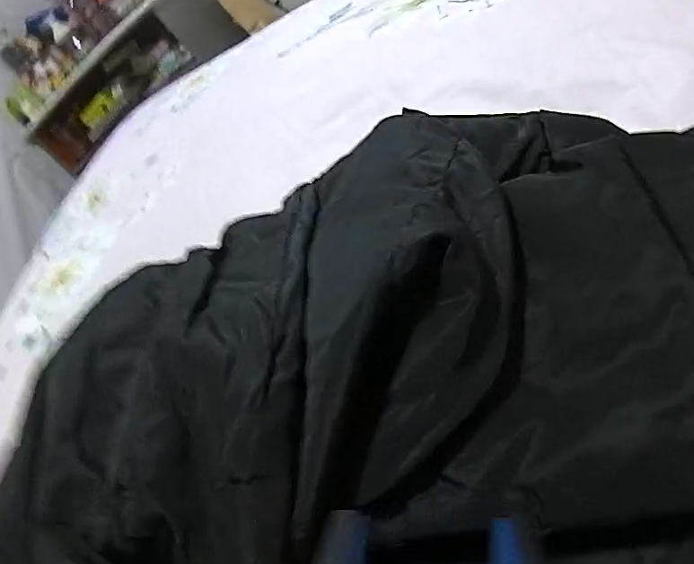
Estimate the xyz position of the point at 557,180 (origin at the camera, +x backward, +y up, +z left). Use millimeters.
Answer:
(-212, 44, -84)

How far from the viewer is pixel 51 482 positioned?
22.3 cm

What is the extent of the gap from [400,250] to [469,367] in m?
0.047

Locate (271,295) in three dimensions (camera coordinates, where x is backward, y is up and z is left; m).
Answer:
(-0.223, -0.005, 0.030)

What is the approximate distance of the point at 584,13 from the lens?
407 millimetres

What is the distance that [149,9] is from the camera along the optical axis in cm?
144.3

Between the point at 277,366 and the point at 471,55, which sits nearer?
the point at 277,366

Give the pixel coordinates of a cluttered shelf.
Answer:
(109, 57)

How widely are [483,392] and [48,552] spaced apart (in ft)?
0.655

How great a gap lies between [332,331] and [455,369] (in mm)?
43

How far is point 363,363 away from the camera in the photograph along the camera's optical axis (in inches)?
7.04

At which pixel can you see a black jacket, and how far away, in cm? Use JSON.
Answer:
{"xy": [522, 327], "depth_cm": 17.9}

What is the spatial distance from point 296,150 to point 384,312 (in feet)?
1.245

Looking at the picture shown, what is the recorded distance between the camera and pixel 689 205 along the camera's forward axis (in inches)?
6.83

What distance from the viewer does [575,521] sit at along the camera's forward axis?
0.459 ft

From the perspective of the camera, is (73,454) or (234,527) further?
(73,454)

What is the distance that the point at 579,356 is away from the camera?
16.4 centimetres

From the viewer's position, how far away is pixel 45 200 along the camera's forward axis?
168.2 centimetres
